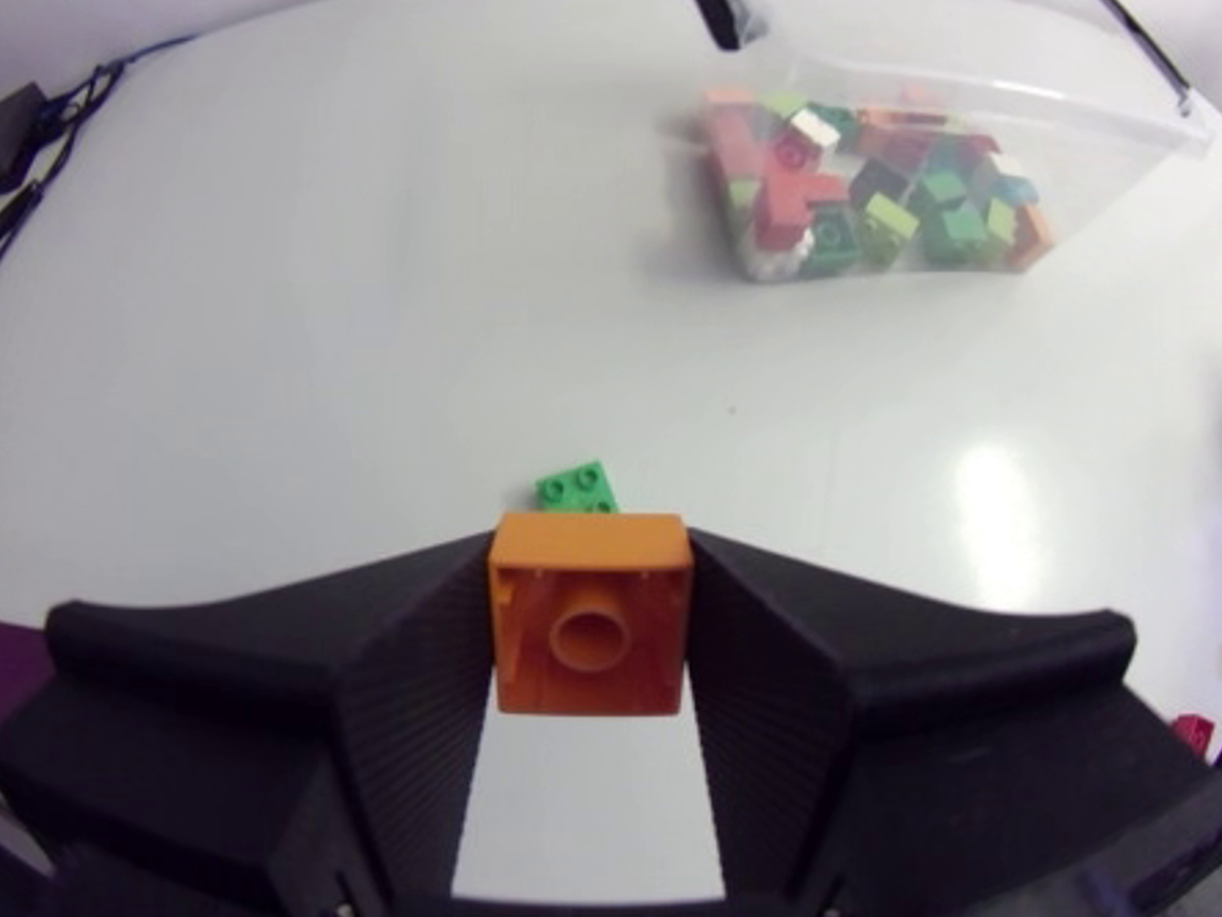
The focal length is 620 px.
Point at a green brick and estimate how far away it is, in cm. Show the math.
Pixel: (575, 490)
Edge pixels: (536, 487), (608, 487)
Size in pixels = 608 - 536 = 72 px
Real size ≈ 3.2 cm
Depth = focal length * real size / size in pixels = 620 * 3.2 / 72 = 27.6 cm
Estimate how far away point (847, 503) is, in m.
0.292
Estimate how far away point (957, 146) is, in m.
0.225
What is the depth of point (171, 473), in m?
0.301
